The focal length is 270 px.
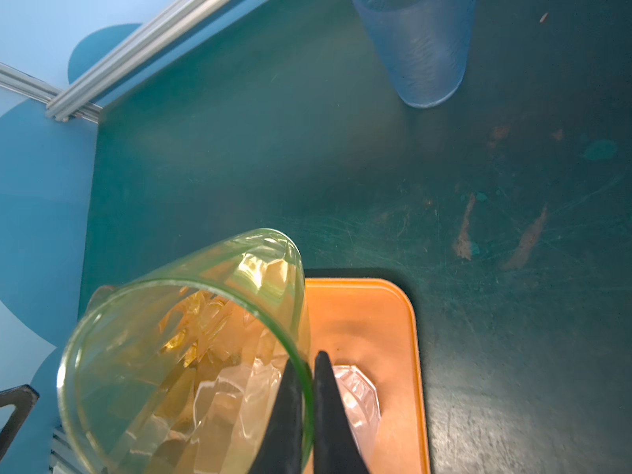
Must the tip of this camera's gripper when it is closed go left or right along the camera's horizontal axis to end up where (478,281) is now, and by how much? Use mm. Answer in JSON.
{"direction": "right", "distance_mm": 154}

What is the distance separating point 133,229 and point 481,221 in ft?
1.953

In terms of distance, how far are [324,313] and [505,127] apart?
0.253 m

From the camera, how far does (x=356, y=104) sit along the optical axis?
0.325 meters

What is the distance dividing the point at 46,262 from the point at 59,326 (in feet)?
0.464

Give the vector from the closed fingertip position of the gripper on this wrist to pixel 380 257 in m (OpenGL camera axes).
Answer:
(0.076, 0.024, -0.201)

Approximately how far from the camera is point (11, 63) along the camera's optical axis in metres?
0.506

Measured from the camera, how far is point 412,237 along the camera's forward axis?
28.6 cm

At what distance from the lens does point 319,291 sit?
1.064 feet

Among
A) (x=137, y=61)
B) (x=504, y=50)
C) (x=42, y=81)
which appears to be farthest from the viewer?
(x=42, y=81)

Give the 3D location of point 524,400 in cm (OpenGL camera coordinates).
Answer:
(16.8, -12.3, -23.9)

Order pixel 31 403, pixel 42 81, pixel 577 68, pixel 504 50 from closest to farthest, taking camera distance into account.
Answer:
pixel 31 403
pixel 577 68
pixel 504 50
pixel 42 81

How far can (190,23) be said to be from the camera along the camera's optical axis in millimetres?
387

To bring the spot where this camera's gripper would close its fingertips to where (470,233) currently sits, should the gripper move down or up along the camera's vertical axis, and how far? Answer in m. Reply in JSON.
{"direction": "up", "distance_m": 0.048}

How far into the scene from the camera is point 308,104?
14.07 inches

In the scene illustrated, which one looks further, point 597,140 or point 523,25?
point 523,25

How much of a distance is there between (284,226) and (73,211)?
607 mm

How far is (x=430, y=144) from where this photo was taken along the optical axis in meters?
0.284

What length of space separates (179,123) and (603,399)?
63.6 centimetres

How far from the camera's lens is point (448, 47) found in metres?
0.205

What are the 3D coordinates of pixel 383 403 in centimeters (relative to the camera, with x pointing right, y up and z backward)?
(6.6, -15.4, -28.3)

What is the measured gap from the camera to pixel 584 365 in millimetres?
225

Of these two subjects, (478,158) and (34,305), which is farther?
(34,305)

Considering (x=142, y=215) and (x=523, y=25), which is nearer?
(x=523, y=25)

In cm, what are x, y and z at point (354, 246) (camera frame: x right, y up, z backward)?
(4.3, -0.8, -31.2)

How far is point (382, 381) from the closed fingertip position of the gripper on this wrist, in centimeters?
22.1

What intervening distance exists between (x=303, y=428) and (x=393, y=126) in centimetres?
29.3
